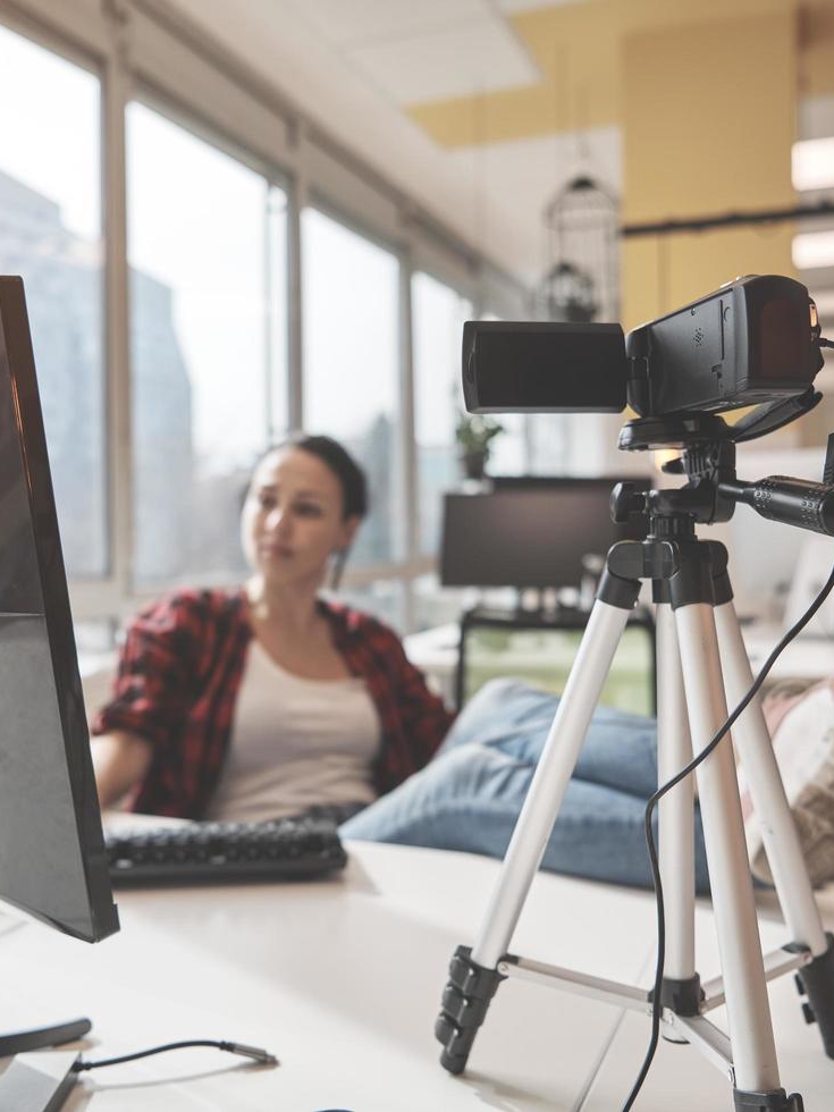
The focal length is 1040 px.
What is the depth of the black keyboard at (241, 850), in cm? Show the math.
Opposite edges: (108, 858), (346, 850)
True span ≈ 25.3 cm
Span in pixels = √((346 − 108)² + (858 − 850)²) = 238 px
Distance from the camera = focal length × true span ÷ span in pixels = 1040 × 25.3 ÷ 238 = 110.6 cm
